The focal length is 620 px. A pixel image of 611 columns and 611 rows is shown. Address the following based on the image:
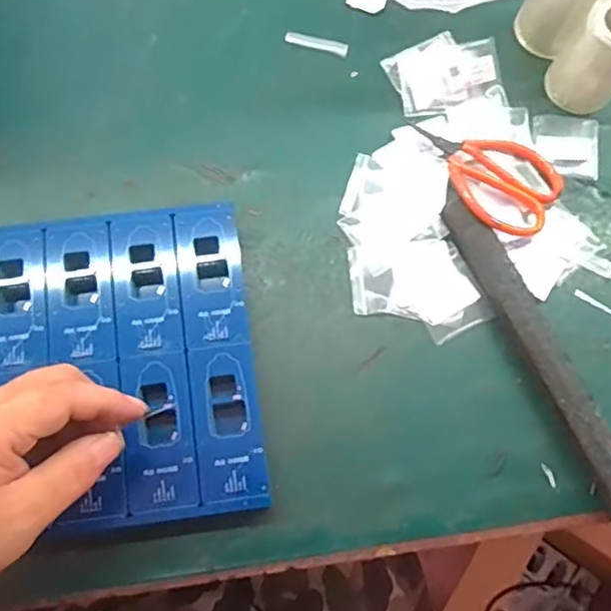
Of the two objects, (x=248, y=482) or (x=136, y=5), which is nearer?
(x=248, y=482)

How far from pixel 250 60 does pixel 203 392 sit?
0.26m

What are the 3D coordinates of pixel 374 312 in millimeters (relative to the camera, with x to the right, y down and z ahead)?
(44, 4, 411)

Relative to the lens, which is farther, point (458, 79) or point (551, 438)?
point (458, 79)

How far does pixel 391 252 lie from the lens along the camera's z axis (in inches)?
16.58

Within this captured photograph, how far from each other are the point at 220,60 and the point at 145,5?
71 mm

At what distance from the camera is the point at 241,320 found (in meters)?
0.39

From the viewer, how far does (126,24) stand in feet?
1.51

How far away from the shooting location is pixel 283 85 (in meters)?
0.46

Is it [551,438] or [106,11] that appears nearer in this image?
[551,438]

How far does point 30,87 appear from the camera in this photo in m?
0.43

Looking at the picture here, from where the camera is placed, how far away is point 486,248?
414 millimetres

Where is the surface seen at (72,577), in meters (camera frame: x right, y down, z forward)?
(-0.135, 0.157, 0.351)

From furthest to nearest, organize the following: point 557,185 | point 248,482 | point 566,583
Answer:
1. point 566,583
2. point 557,185
3. point 248,482

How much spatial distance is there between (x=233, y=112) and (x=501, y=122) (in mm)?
192

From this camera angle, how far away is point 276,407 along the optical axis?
0.39m

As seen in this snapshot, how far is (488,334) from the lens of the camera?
411 mm

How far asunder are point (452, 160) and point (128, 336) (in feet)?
0.80

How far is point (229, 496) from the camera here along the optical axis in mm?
355

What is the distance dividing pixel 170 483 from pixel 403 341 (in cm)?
17.0

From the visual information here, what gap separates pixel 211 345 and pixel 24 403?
12.6 cm

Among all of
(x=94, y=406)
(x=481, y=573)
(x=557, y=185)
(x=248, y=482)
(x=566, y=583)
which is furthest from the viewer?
(x=566, y=583)

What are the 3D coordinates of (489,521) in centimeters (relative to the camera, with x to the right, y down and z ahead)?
(11.1, 13.0, 38.1)
